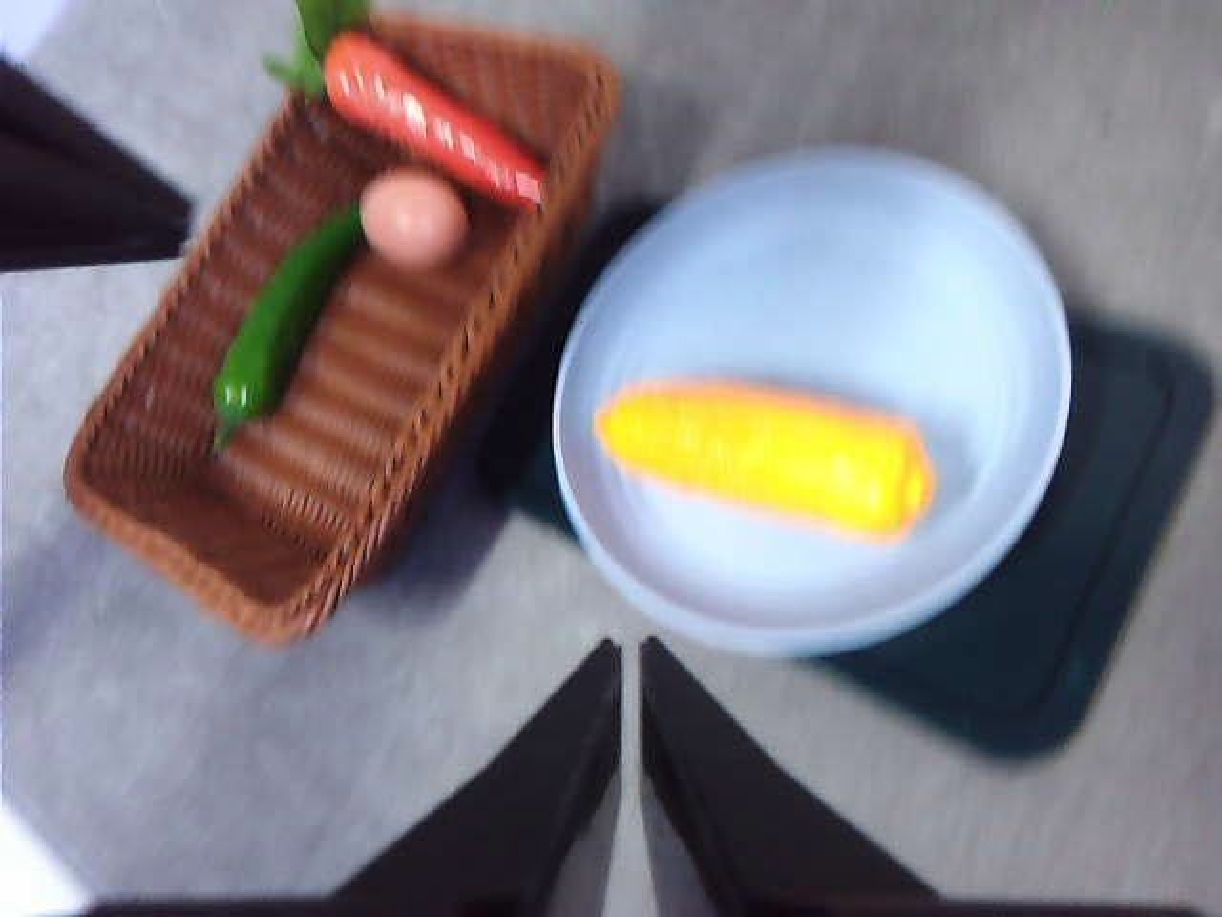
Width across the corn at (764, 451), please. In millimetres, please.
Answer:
That'd be about 46 millimetres.
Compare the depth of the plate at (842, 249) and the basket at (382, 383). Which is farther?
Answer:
The basket is further.
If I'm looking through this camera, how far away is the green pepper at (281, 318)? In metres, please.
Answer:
The camera is 0.441 metres from the green pepper at (281, 318).
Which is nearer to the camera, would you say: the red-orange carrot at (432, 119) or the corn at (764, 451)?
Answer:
I'd say the corn.
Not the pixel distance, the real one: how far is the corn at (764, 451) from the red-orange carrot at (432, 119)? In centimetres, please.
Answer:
roughly 24.8 centimetres
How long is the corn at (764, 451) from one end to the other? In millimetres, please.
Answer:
Estimated 131 millimetres.
